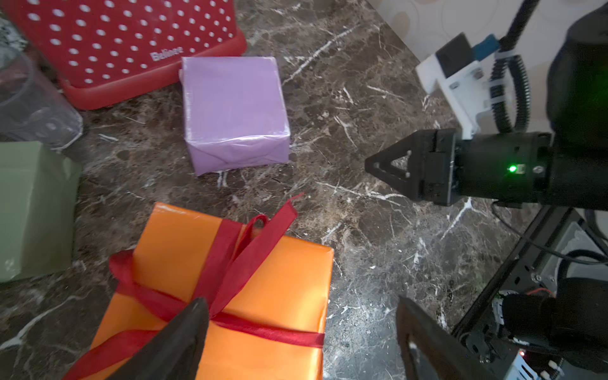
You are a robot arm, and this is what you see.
Q1. Robot self-check: advance 5in in gripper direction; still short of the orange gift box seen at (x=269, y=279)?
[A] No
[B] Yes
A1. [A] No

Q2. After a 2.5in push forward along its pointing axis, is the end effector still shy of the red ribbon seen at (x=250, y=250)?
[A] No
[B] Yes
A2. [B] Yes

Q3. Does aligning the hand with the orange gift box seen at (x=269, y=279) involve moving right?
[A] No
[B] Yes
A3. [A] No

Q4. Estimate how far the red ribbon seen at (x=250, y=250) sits to the left or right of the gripper tips.
[A] right 1.8in
[B] left 1.8in
A4. [B] left 1.8in

